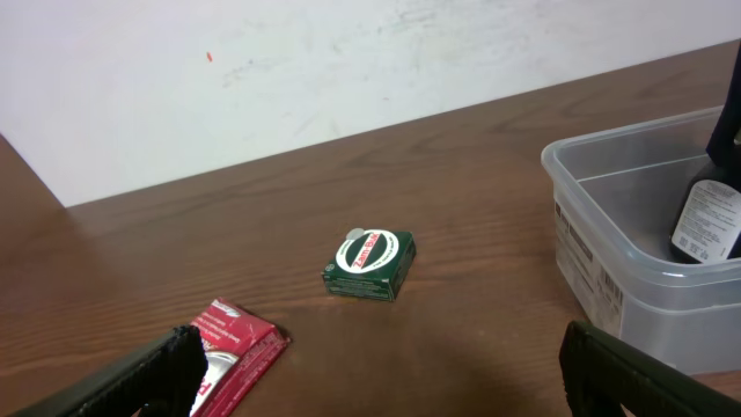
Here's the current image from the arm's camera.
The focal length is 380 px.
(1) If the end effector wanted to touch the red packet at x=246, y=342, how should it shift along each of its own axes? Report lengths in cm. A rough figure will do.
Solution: Left 9 cm, down 13 cm, forward 13 cm.
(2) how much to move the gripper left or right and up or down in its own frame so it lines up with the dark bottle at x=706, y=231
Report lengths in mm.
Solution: Right 204 mm, down 39 mm.
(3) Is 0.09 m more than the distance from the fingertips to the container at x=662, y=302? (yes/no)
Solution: No.
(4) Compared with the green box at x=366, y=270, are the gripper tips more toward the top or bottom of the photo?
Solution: Bottom.
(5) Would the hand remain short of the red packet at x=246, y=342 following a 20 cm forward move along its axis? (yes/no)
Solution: No.
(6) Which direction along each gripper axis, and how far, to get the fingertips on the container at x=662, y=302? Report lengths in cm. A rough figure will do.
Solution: Right 14 cm, down 4 cm, forward 7 cm.
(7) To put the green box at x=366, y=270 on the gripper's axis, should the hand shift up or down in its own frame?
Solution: Down.
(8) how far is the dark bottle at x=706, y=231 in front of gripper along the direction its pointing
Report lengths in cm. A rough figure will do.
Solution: Approximately 13 cm.
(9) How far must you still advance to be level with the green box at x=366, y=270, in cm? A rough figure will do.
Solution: Approximately 19 cm.
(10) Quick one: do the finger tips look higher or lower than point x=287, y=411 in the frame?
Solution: Higher.
